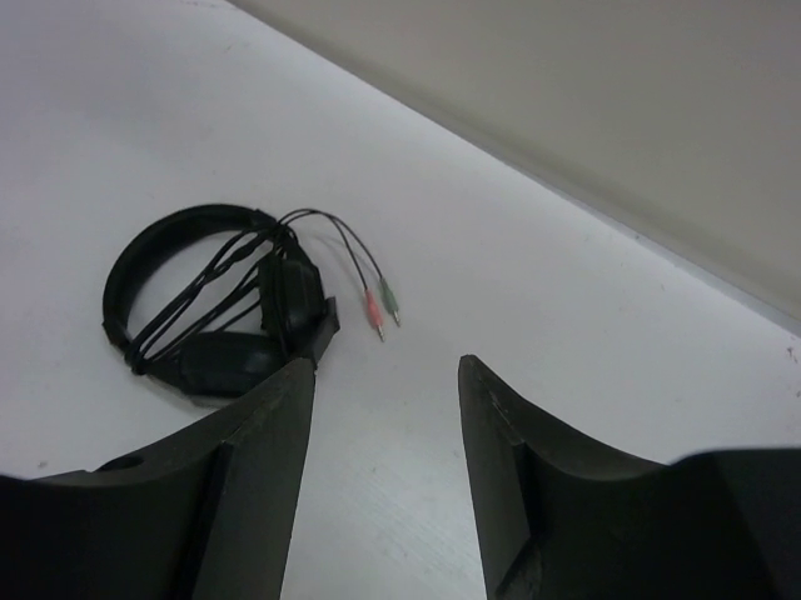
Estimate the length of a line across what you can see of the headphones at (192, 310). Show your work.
Physical size ≈ 16.8 cm
Endpoints: (110, 342), (312, 264)
Apparent size = sqrt((312 - 110)^2 + (342 - 264)^2) = 217 px
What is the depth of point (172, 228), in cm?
42.9
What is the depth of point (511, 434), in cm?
8.5
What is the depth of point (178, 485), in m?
0.061
